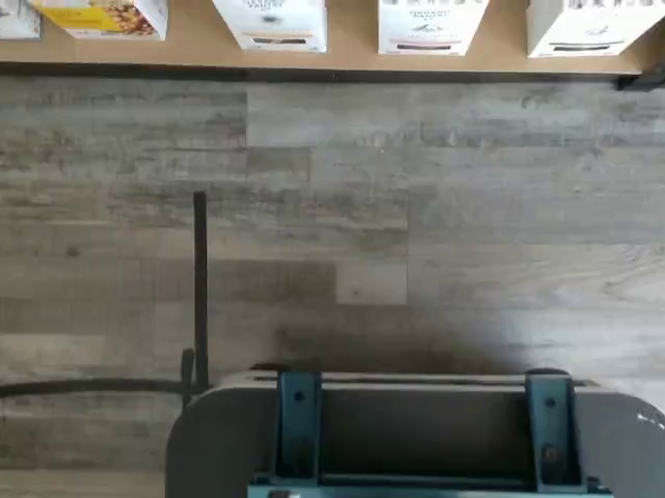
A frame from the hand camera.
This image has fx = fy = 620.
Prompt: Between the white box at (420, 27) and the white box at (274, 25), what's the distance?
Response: 18.0 cm

